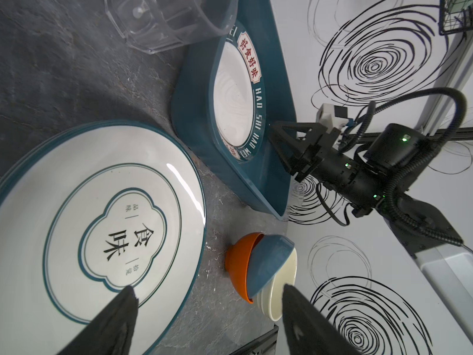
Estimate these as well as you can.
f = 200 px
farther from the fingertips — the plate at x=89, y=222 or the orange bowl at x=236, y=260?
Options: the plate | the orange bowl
the orange bowl
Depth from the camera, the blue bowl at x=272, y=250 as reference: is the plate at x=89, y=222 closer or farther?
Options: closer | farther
closer
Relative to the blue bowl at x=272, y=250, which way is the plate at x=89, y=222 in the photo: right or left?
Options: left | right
left
